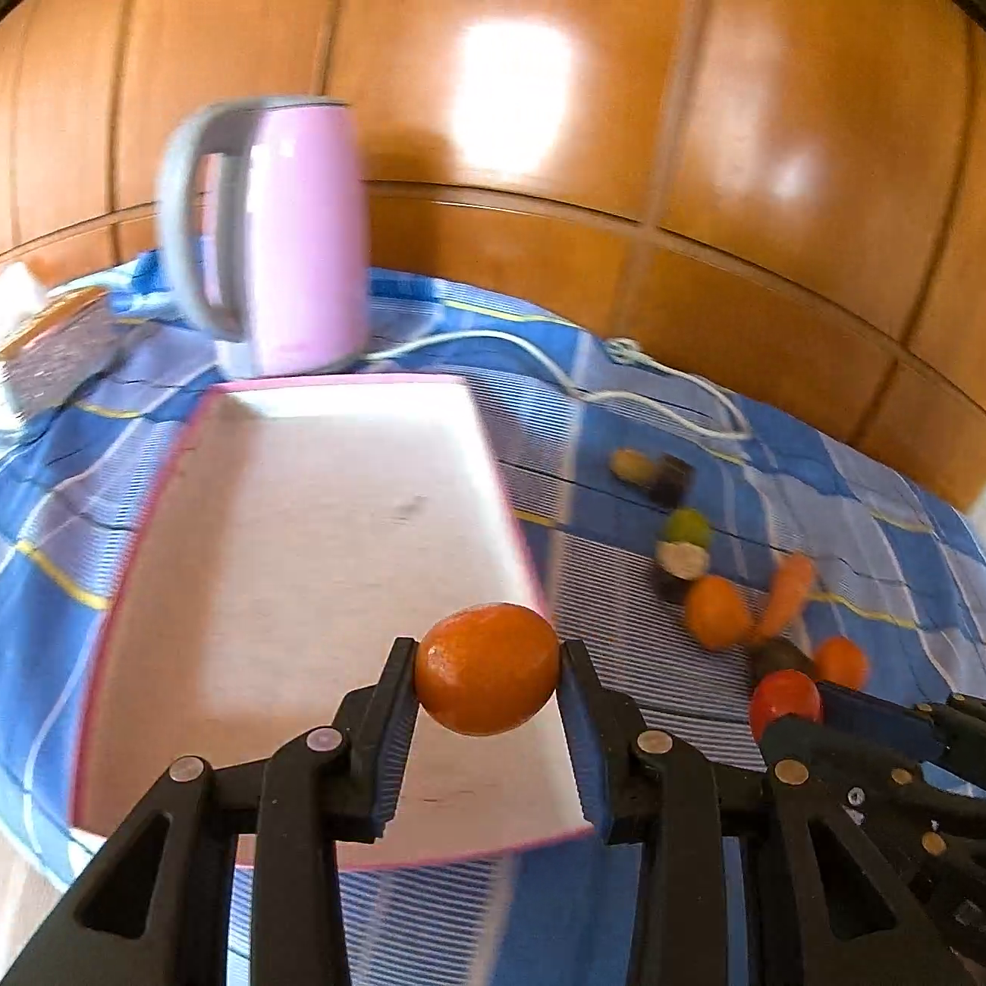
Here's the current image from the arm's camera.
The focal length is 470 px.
Order the pink-rimmed tray and the orange @ (x=488, y=662) by distance to the camera: which is closest? orange
how wide the orange @ (x=488, y=662) is, in centimetres? Round it. 3
